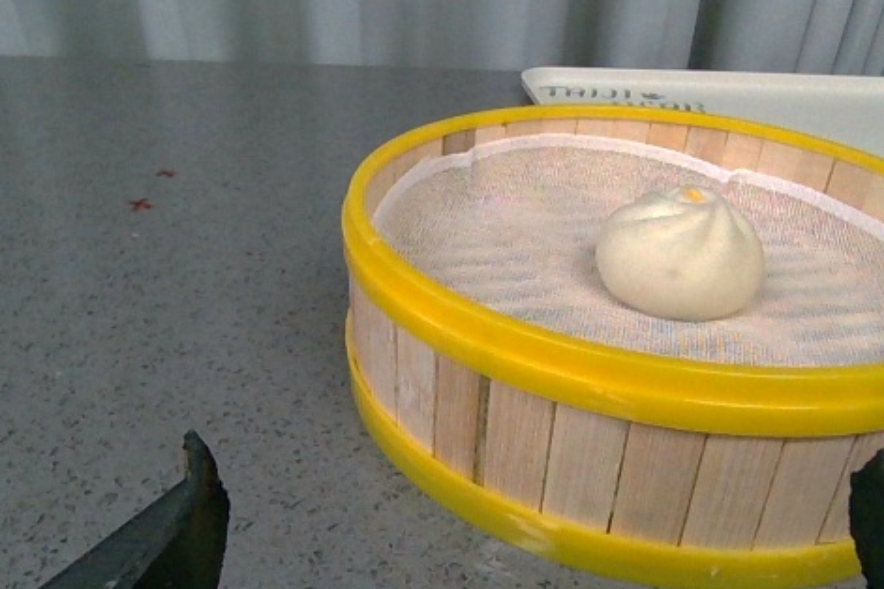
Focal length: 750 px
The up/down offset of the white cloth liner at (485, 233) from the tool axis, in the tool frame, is 4.8 cm down.
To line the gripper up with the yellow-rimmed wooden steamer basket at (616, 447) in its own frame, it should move 2.7 cm right and 4.2 cm down.
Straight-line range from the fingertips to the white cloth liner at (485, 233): 21.7 cm.
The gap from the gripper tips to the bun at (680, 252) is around 16.9 cm.
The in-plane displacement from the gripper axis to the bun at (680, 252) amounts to 6.3 cm right and 3.1 cm down.
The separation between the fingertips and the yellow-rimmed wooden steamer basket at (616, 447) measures 8.0 cm.
